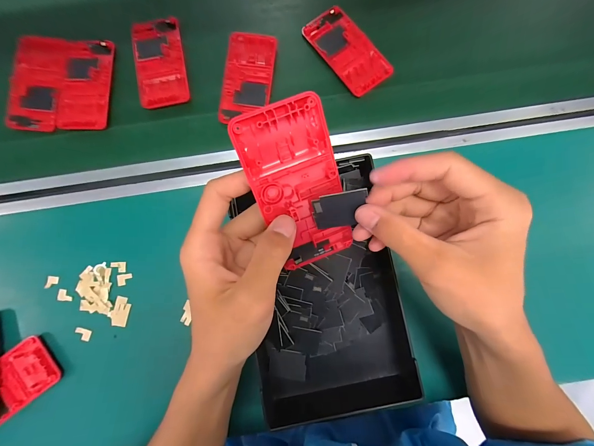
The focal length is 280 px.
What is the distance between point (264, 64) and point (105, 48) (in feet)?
0.69

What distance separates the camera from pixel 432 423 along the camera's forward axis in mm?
356

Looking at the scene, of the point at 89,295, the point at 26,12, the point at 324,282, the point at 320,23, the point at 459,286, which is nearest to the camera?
the point at 459,286

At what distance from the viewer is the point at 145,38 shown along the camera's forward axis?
366mm

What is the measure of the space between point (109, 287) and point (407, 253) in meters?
0.34

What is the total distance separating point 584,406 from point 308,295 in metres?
1.08

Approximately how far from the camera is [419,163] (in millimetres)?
181

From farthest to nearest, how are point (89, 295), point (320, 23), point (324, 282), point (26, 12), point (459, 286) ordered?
point (26, 12), point (320, 23), point (89, 295), point (324, 282), point (459, 286)

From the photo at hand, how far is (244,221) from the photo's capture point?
8.62 inches

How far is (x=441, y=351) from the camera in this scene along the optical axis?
13.03 inches

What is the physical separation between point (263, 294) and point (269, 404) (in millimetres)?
213

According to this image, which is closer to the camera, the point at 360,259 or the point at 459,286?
the point at 459,286

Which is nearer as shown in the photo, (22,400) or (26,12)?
(22,400)

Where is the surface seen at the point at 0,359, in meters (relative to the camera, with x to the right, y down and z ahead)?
(-0.339, 0.155, 0.320)

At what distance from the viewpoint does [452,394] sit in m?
0.33

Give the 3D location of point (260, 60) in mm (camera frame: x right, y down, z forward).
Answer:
(-47, -212, 366)

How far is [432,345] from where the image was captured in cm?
33.3

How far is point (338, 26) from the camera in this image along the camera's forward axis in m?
0.36

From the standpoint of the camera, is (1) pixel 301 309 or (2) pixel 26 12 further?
(2) pixel 26 12

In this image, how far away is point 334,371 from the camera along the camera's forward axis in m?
0.34

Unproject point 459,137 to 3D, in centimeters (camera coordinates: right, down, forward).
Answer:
(20.6, -10.8, 35.5)

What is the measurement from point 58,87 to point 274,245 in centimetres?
39.0

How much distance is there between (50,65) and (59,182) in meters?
0.17
